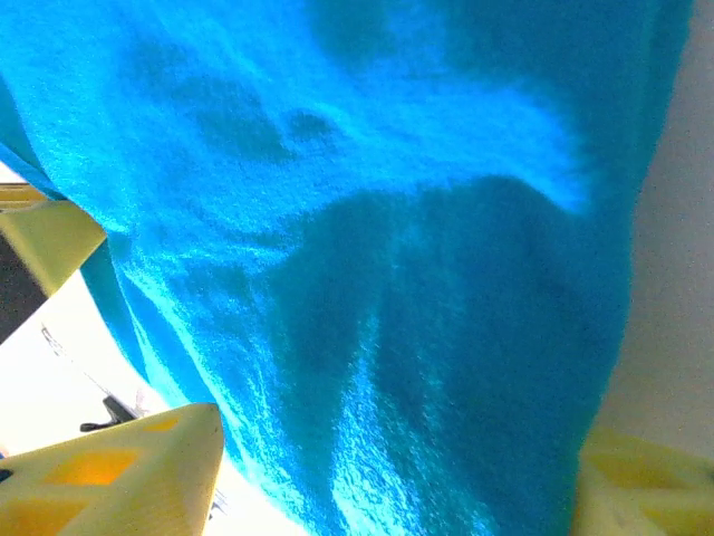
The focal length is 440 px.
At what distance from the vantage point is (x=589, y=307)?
0.241 feet

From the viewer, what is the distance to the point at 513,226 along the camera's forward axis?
0.243 feet

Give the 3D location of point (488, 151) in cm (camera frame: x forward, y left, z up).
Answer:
(7.3, -2.2, 1.9)

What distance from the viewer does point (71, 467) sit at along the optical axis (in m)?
0.068

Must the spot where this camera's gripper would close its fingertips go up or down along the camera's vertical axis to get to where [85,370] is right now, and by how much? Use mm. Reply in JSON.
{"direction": "down", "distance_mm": 99}

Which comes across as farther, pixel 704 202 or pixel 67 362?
pixel 67 362

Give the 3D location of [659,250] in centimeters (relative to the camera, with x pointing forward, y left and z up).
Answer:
(6.8, -4.8, 0.3)

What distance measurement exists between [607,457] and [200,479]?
0.071 metres

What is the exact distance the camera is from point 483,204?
7.6 cm

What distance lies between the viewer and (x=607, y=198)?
0.067 metres

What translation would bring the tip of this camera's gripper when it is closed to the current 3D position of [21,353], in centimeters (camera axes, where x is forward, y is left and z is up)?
(55.1, 49.7, -9.3)

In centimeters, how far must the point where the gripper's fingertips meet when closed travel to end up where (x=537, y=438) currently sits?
3.5

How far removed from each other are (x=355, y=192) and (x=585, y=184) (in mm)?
43

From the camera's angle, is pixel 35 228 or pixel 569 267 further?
pixel 35 228

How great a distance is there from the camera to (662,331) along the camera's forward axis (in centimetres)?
7.3

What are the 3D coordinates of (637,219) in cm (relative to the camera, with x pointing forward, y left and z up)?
(6.8, -4.4, 0.8)

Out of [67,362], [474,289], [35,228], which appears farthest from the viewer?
[67,362]

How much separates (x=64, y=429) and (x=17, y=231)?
28.19 inches

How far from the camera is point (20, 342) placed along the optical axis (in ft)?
2.103

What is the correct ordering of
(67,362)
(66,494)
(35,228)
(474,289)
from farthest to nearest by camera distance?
(67,362) → (35,228) → (474,289) → (66,494)

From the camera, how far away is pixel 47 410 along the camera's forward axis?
0.686 meters

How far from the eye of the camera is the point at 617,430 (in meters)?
0.088

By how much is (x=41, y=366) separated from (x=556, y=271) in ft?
2.634

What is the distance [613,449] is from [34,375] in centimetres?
80.8

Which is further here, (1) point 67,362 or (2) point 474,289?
(1) point 67,362

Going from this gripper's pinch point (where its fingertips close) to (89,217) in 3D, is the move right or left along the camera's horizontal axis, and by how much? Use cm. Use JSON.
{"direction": "left", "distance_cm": 10.8}
